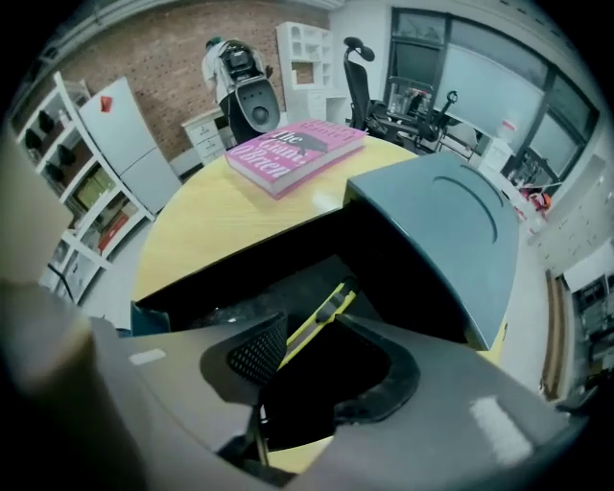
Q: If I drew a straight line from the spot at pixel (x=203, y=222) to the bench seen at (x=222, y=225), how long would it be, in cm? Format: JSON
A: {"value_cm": 3.6}
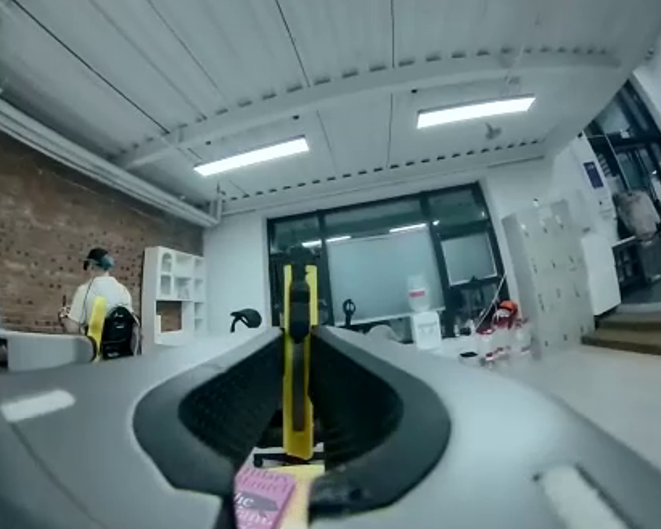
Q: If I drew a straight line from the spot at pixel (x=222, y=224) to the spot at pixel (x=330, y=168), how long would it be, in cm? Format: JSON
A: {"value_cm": 205.6}
